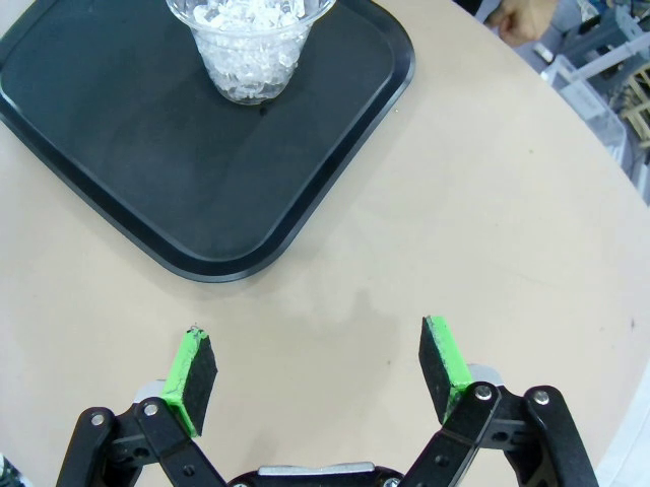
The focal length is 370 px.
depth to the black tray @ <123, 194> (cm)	23.3
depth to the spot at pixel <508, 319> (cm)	26.6
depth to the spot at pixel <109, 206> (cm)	22.5
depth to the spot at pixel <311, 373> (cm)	23.8
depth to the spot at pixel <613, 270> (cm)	29.2
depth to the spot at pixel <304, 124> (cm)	25.7
